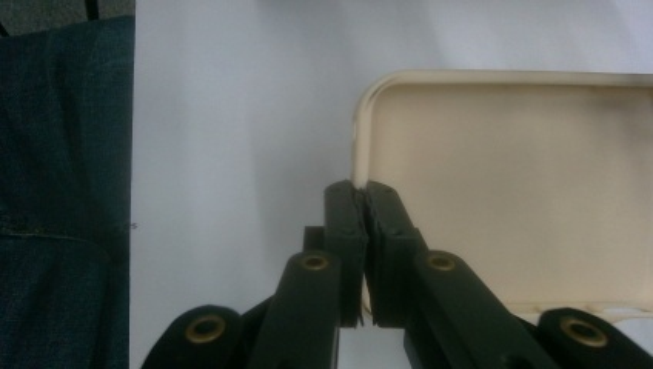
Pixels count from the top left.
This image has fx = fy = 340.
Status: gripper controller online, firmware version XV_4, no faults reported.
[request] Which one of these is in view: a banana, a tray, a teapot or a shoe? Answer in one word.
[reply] Tray
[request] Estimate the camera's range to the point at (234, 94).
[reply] Close to 20.0 centimetres.
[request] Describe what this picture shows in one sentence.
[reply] A dark gripper with closed fingers is at the edge of a cream-coloured tray on a white surface, with dark blue denim off to the left.
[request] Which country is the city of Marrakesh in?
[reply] Morocco
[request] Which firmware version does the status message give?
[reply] The firmware version is XV_4.
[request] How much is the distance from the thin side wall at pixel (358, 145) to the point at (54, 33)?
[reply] Straight line: 27.7 centimetres.
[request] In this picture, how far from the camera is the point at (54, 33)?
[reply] 25.3 centimetres or so.
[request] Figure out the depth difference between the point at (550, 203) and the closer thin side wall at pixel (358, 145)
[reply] It's 4.6 centimetres deeper.
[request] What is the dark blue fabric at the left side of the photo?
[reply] It looks like denim, probably the leg of someone's jeans.
